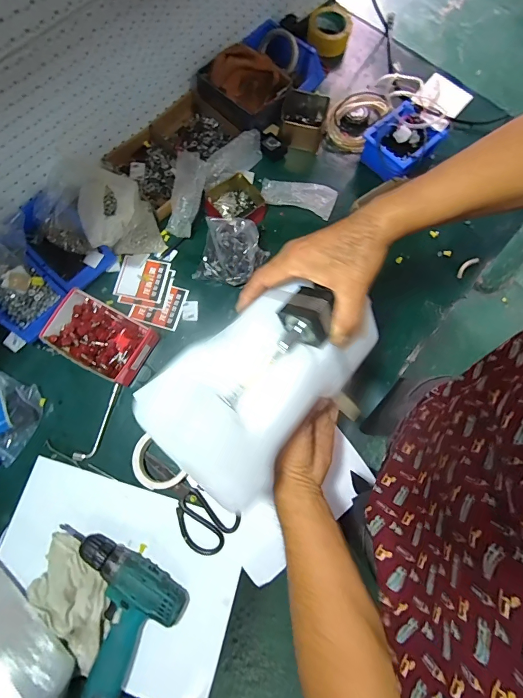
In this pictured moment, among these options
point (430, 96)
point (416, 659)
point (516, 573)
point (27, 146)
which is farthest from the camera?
point (430, 96)

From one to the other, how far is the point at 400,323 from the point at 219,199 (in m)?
0.46

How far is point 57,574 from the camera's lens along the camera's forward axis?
62.0cm

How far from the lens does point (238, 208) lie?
30.83 inches

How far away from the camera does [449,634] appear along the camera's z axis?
0.881 feet

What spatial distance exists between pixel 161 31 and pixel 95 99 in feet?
0.58

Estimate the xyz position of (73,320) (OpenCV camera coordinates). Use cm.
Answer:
(-35.7, -5.9, 68.8)

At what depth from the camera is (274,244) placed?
771 mm

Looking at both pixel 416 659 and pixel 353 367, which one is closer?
pixel 416 659

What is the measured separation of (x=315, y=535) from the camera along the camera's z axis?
0.41m

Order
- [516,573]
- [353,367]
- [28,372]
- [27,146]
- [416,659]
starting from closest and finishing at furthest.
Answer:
[516,573] → [416,659] → [353,367] → [27,146] → [28,372]

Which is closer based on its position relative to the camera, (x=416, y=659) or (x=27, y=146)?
(x=416, y=659)

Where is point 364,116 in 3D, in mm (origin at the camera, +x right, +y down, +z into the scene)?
(244, -555, 835)

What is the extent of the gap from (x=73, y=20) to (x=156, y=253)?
1.284 feet

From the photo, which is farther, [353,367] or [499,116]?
[499,116]

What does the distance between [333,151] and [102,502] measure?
0.88 m

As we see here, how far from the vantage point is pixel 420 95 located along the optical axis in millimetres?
840

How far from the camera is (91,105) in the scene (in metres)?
0.63

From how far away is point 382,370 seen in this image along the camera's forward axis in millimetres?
731

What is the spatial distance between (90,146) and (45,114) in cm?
12.0

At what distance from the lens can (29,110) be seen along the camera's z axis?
0.55m

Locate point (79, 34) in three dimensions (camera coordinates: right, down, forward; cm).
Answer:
(-28.1, -48.5, 51.3)

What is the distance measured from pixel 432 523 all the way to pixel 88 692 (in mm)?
571
